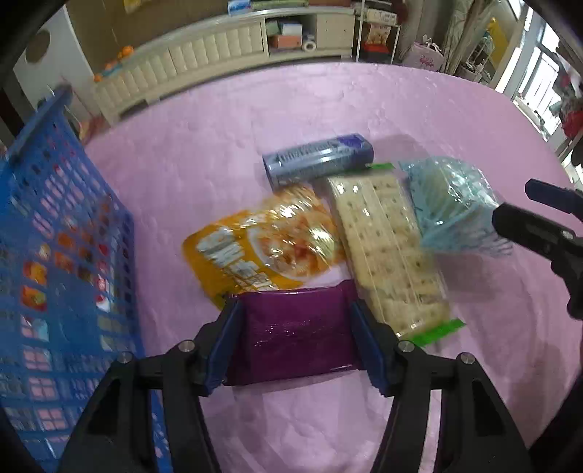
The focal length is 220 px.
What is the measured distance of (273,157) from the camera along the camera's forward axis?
5.29 inches

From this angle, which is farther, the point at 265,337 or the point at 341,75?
the point at 341,75

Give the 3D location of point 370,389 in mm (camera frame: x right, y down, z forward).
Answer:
(40, 79, 98)

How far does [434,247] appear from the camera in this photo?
10.9 cm

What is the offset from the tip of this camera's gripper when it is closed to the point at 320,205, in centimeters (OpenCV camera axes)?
(1.5, -5.8, 0.4)

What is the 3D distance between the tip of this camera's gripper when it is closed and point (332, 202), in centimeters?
6.4

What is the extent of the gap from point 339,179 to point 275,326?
0.306 feet

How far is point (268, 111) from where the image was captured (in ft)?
0.612

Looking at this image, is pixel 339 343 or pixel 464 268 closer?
pixel 339 343

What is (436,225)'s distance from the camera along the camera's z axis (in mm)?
105

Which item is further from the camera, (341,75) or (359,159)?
(341,75)

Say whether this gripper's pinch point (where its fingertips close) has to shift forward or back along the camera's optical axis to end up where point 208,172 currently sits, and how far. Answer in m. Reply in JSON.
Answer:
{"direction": "forward", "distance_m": 0.027}

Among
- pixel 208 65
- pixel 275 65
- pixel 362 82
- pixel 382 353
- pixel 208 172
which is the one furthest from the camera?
pixel 275 65

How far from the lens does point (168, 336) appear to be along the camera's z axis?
0.364 ft

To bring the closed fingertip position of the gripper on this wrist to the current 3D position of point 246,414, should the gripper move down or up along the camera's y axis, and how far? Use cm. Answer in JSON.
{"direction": "down", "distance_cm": 5.9}

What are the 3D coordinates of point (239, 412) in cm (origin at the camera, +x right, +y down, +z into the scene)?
(-3.1, 9.3, 9.5)

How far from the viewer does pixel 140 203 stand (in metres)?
0.150

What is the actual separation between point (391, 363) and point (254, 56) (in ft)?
4.819

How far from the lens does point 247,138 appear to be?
0.171m

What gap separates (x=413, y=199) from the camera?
0.131 meters

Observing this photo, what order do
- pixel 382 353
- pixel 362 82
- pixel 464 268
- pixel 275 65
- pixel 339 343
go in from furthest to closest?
pixel 275 65 → pixel 362 82 → pixel 464 268 → pixel 339 343 → pixel 382 353

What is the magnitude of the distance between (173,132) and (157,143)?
0.020m

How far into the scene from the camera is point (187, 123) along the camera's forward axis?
0.189 meters

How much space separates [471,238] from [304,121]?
6.33 inches

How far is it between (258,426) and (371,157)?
0.181 m

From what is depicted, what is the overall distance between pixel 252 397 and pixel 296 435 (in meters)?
0.033

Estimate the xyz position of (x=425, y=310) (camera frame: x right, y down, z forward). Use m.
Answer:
(0.069, 0.035, 0.101)
